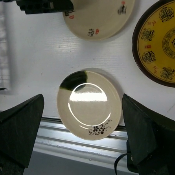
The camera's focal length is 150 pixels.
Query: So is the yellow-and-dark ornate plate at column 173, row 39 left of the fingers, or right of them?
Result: Right.
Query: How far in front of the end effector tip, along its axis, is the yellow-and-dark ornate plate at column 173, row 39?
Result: Approximately 14.0 centimetres.
